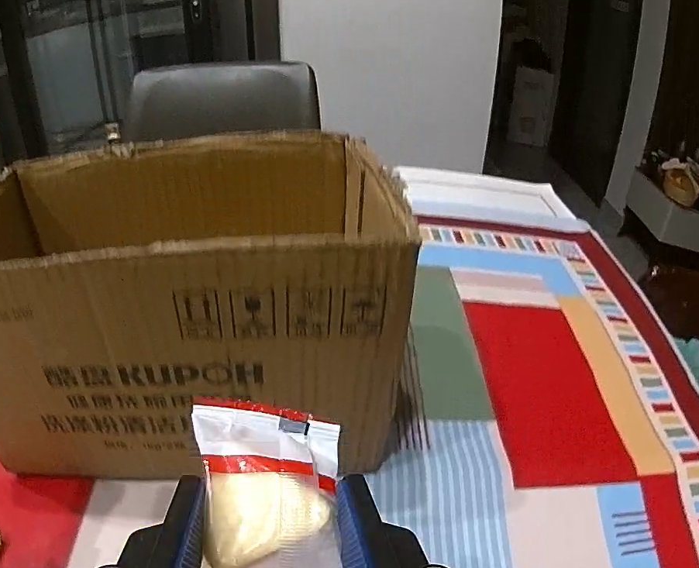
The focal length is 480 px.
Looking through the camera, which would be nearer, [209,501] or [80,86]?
[209,501]

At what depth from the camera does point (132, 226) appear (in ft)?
0.984

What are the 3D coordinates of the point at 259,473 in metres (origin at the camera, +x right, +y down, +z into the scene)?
(-0.022, 0.047, 0.111)

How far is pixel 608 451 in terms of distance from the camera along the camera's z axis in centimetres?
28.6

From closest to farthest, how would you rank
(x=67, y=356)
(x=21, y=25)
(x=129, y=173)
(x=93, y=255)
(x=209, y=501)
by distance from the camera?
(x=209, y=501) < (x=93, y=255) < (x=67, y=356) < (x=129, y=173) < (x=21, y=25)

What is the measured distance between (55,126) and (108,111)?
230 millimetres

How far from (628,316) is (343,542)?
428mm

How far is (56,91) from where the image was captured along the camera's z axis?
1.323 m

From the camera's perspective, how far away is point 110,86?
1334 millimetres

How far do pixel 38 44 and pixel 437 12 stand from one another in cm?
124.4

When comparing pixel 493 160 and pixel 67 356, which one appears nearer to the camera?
pixel 67 356

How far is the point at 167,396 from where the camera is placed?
20.0cm

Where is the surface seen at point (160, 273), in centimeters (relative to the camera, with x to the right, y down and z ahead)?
(-6.8, -0.5, 16.5)

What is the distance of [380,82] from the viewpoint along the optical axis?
1256mm

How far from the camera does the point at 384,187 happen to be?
0.764 ft

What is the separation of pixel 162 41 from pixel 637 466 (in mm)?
1522

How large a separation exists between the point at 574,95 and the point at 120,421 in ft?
11.265

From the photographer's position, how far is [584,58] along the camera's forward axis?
2669 mm

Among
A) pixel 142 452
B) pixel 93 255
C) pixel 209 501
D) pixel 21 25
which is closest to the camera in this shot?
pixel 209 501

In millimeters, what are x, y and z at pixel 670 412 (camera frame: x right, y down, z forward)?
(269, 90, 319)

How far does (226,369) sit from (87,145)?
63.31 inches

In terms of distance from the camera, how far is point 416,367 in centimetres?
34.0
